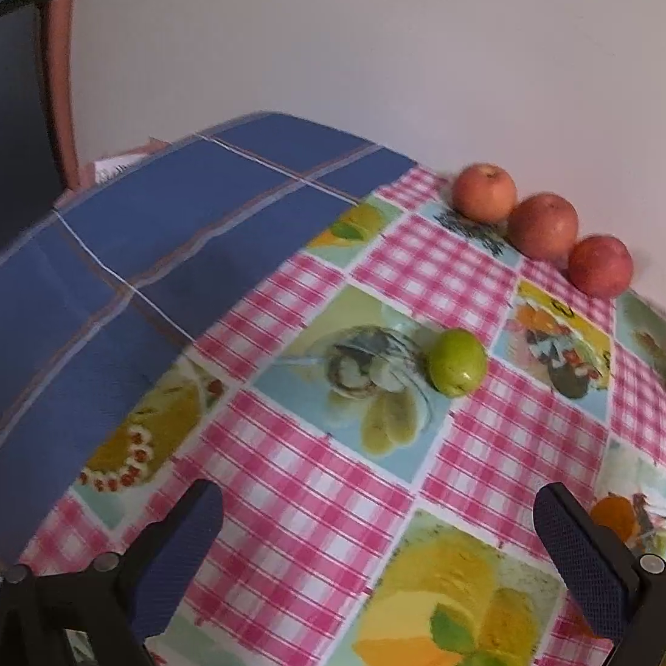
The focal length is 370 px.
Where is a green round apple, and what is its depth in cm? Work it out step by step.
Location: (458, 357)
Endpoints: (440, 391), (474, 336)
Span in the image = √((474 - 440)² + (391 - 336)²) = 65 px
Real span ≈ 4.3 cm
Depth = focal length · real span / span in the image = 370 · 4.3 / 65 = 24.5 cm
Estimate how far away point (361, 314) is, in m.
0.276
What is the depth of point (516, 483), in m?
0.227
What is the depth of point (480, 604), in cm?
18.0
